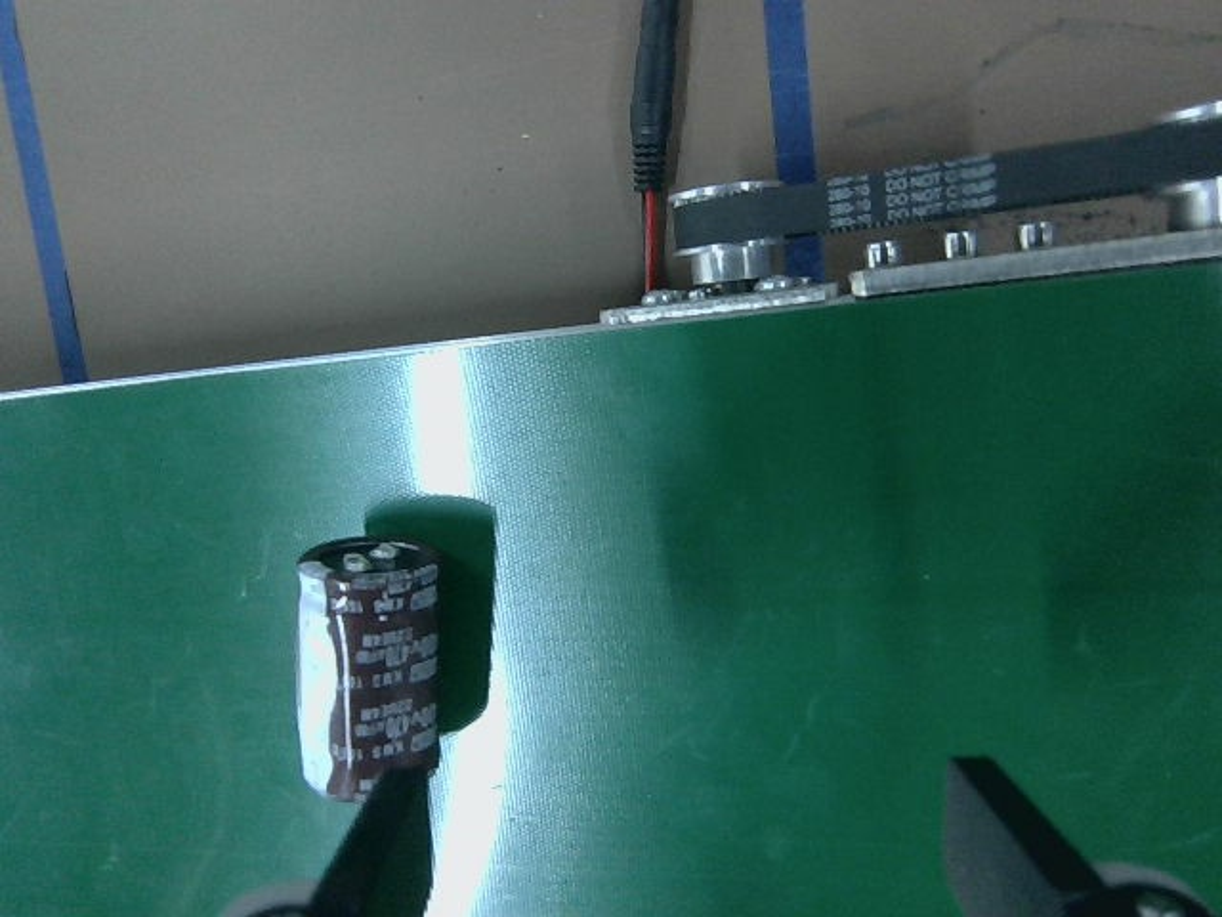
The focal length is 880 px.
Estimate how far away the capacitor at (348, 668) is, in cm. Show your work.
Actual size ≈ 3.0 cm
Edge pixels: (298, 668), (436, 668)
Size in the image = 436 - 298 = 138 px
Distance = focal length · actual size / size in the image = 880 · 3.0 / 138 = 19.1 cm
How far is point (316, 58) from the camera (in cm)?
26.0
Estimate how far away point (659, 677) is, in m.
0.199
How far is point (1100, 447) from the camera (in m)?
0.169
